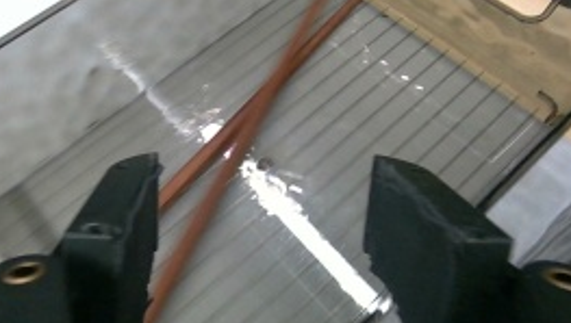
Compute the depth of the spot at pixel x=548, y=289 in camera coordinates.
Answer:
6.9cm
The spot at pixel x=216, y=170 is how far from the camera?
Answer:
21.9cm
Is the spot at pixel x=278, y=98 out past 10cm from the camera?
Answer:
Yes
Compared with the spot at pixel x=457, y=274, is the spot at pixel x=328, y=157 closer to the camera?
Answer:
No
